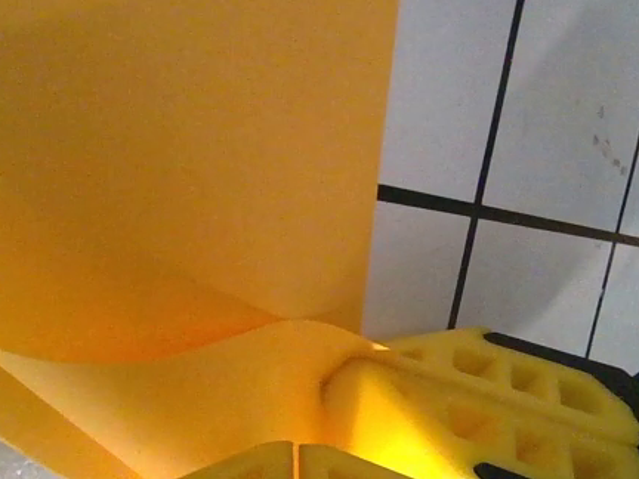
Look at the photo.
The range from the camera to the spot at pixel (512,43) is 16.6cm.
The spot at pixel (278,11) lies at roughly 11.3cm from the camera.
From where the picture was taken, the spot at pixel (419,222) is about 15.4cm away.
